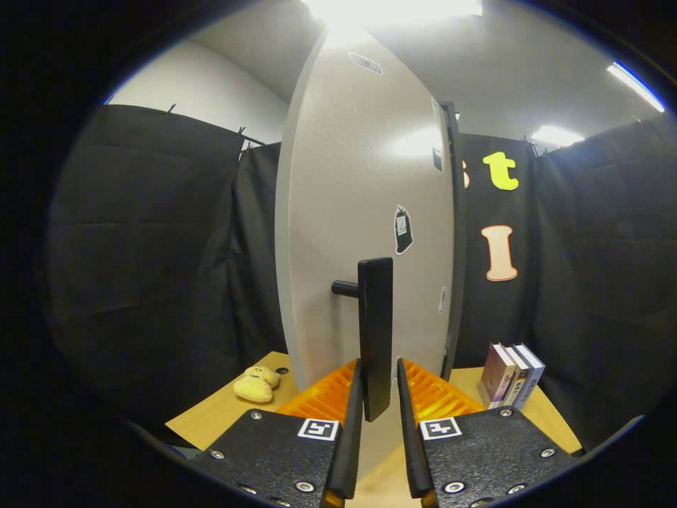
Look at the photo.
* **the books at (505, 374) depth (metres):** 0.41
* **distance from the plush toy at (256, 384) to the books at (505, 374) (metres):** 0.76
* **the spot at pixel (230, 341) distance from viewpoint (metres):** 1.09
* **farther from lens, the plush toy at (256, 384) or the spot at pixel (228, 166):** spot at pixel (228, 166)
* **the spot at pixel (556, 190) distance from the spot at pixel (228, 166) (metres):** 1.87
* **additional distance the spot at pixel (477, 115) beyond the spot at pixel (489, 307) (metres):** 0.76
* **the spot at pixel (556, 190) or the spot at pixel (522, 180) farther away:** spot at pixel (522, 180)
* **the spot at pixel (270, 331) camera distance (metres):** 1.14
